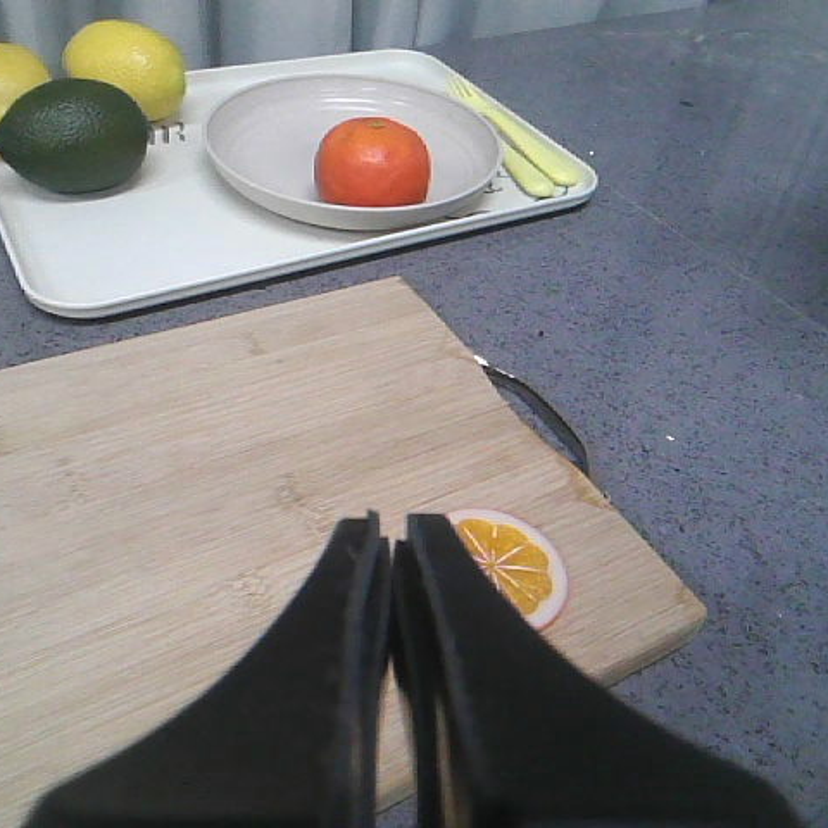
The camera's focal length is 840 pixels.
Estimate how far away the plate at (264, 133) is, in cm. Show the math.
Physical span ≈ 19.3 cm
Edge pixels: (206, 139), (498, 166)
Span in the image = √((498 − 206)² + (166 − 139)²) = 293 px
Depth = focal length × physical span / span in the image = 840 × 19.3 / 293 = 55.3 cm
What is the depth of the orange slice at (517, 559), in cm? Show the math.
Physical span ≈ 5.1 cm
Edge pixels: (470, 509), (561, 606)
Span in the image = √((561 − 470)² + (606 − 509)²) = 133 px
Depth = focal length × physical span / span in the image = 840 × 5.1 / 133 = 32.2 cm
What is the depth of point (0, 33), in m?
0.616
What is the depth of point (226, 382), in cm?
38.9
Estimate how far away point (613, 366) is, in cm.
44.8
